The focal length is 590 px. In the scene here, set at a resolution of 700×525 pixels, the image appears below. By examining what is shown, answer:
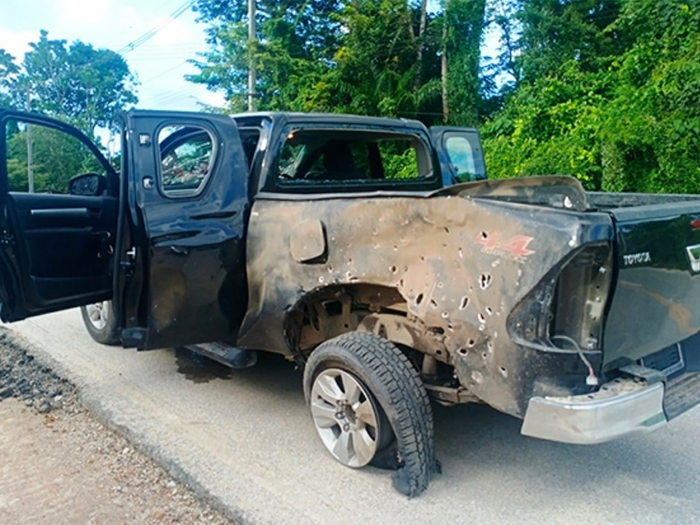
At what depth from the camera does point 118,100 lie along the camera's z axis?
4461 cm

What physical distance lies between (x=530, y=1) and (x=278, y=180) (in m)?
12.9

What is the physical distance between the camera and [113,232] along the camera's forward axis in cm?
455

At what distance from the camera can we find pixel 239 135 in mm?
4027

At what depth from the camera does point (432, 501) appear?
294cm

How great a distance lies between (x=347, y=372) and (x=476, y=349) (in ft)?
2.63

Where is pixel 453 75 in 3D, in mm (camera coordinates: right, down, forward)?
(2680, -4812, 15211)

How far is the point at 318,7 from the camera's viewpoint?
19.3 m

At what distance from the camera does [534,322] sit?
2.47m

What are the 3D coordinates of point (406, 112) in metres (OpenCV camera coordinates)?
(1.51, -4.01, 15.81)

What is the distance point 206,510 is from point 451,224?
184 centimetres

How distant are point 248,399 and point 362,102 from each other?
12.9m

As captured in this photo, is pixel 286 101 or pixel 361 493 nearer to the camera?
pixel 361 493

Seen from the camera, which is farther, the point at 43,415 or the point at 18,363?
the point at 18,363

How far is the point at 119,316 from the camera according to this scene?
3.85 m

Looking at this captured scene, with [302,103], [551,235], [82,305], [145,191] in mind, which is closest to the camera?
[551,235]

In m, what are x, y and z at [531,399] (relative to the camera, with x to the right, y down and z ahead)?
(0.77, 0.58, 2.50)

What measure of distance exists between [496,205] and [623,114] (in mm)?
8007

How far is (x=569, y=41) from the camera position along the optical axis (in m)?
13.9

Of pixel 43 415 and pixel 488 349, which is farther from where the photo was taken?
pixel 43 415

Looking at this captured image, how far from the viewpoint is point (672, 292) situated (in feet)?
9.19

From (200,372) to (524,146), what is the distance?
8.55 m

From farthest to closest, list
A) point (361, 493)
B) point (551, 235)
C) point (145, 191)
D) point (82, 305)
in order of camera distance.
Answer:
point (82, 305) > point (145, 191) > point (361, 493) > point (551, 235)
